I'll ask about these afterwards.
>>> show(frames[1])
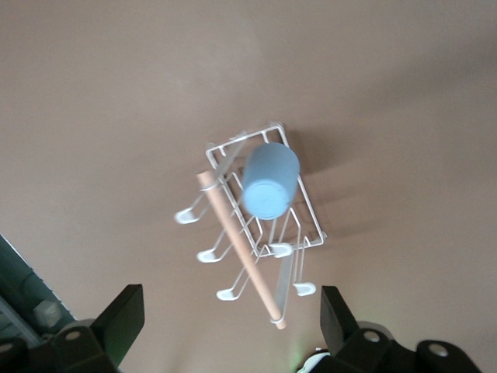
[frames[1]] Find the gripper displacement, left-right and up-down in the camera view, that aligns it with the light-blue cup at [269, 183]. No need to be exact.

3 cm to the right / 5 cm up

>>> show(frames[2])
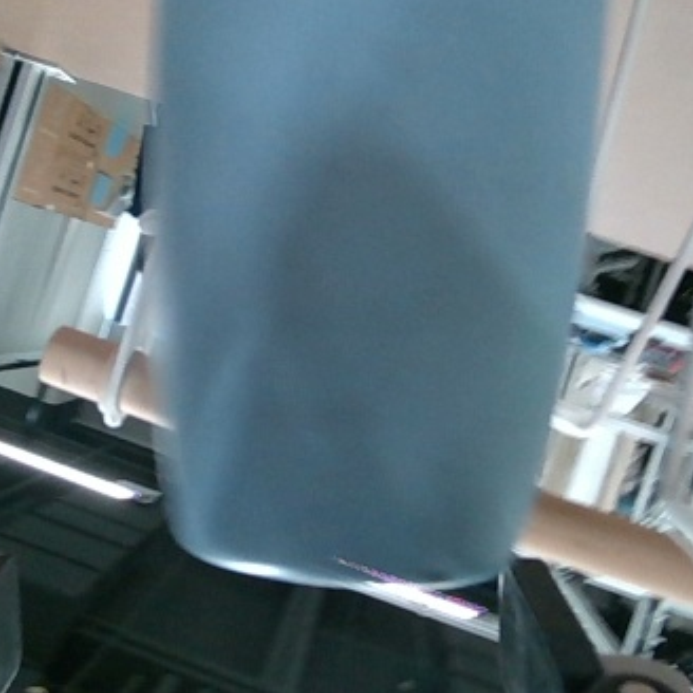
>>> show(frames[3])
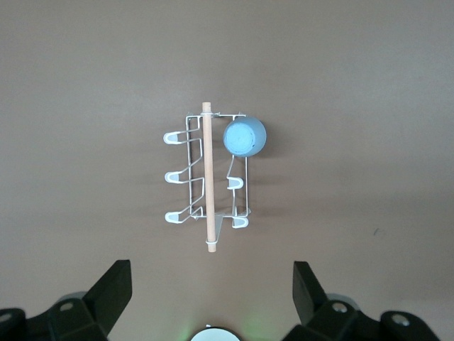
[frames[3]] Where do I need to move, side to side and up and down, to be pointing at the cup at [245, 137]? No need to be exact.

4 cm to the right / 10 cm up

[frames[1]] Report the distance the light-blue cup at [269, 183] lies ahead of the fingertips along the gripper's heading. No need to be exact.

18 cm

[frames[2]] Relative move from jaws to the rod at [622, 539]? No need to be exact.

7 cm to the right / 1 cm up / 0 cm forward

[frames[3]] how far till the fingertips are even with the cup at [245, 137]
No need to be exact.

29 cm

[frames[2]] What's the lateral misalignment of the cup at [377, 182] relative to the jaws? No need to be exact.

2 cm to the right

